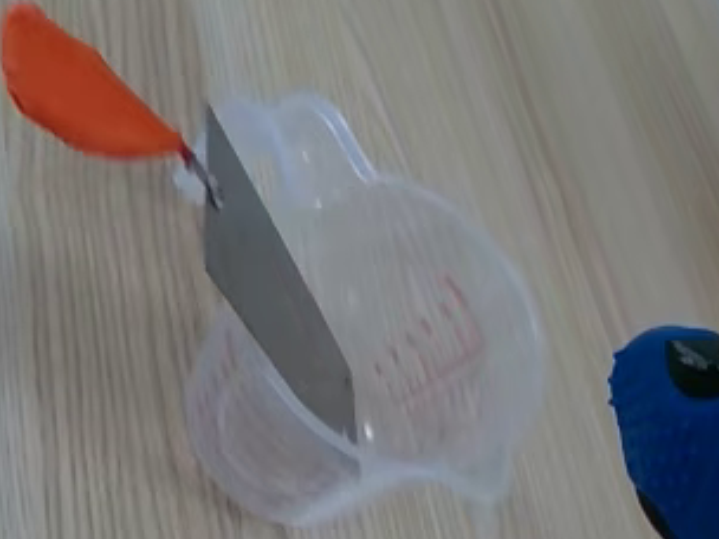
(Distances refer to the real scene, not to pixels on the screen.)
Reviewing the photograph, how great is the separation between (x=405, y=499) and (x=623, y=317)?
0.162m

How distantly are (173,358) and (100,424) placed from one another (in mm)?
36

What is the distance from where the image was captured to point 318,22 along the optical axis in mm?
433

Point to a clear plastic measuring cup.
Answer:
[370, 377]

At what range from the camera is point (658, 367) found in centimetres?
10.5

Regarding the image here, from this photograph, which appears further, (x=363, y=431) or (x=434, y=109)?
(x=434, y=109)

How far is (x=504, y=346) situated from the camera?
0.911 ft

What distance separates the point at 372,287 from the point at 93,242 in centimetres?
9.8

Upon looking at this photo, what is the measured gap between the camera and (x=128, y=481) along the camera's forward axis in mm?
283

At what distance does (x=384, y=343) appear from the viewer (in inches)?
12.66

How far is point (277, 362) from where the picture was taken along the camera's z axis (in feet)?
0.761

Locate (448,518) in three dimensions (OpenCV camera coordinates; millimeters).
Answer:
(32, 91, 334)

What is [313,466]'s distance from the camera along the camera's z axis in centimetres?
24.2

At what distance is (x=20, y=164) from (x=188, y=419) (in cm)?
10.8

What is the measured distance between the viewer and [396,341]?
1.044ft

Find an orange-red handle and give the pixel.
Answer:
(83, 91)

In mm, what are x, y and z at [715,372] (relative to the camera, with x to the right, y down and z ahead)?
(37, 11, 97)

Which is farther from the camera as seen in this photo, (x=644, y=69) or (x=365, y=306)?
(x=644, y=69)

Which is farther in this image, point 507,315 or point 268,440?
point 507,315
